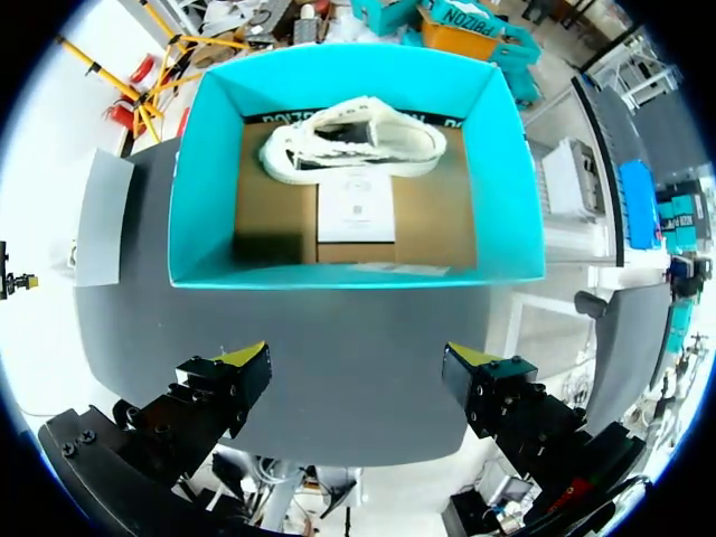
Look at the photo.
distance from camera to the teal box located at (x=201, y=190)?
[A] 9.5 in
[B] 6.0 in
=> A
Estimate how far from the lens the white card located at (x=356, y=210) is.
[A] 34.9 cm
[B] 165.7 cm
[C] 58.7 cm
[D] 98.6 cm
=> A
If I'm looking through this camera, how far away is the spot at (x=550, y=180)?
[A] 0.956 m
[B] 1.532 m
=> A
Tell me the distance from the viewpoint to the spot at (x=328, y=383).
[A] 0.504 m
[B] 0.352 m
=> B
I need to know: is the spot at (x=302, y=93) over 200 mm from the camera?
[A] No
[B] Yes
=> B
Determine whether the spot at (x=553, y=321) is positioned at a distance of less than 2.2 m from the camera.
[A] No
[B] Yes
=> B
